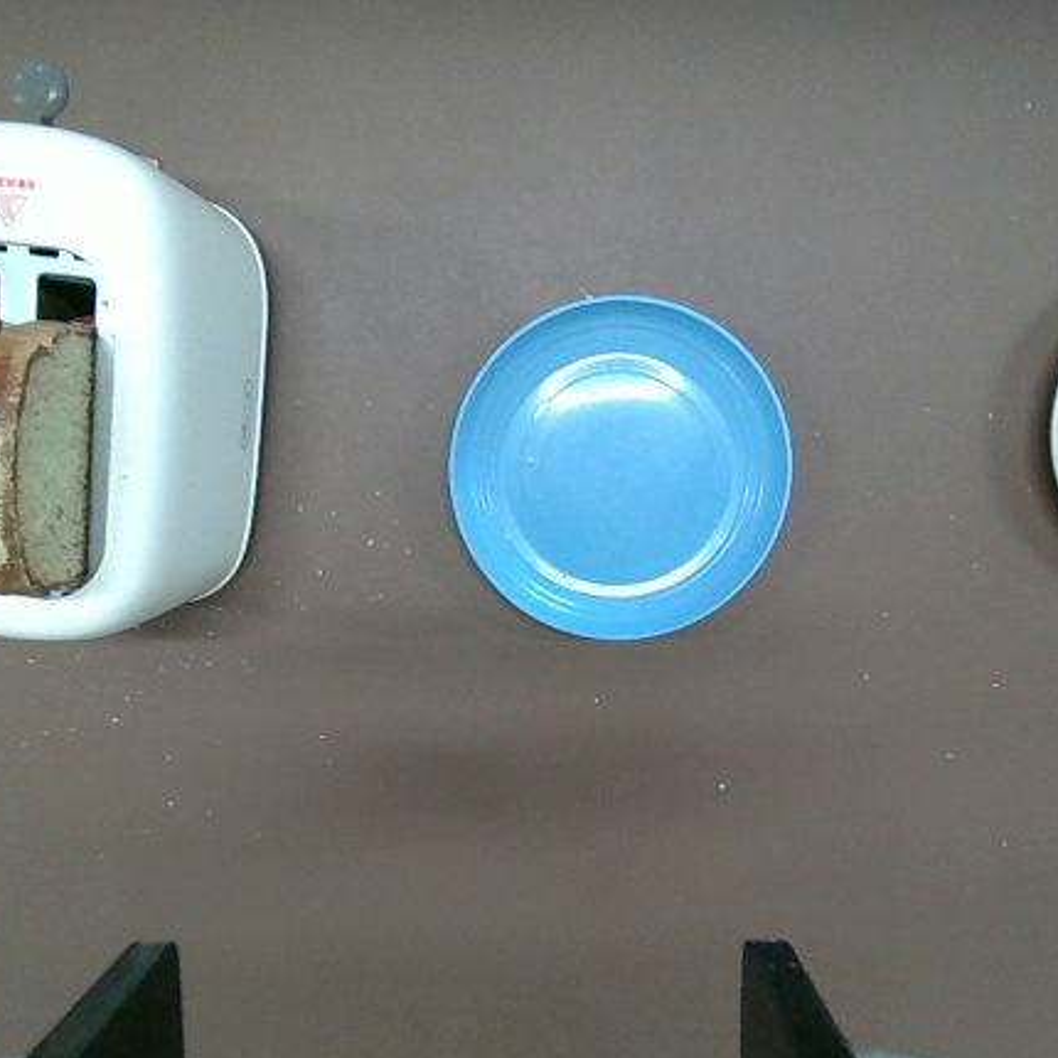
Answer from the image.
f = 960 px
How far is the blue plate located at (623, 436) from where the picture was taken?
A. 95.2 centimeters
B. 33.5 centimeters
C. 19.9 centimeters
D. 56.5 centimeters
D
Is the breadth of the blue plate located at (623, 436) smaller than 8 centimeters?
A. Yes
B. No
B
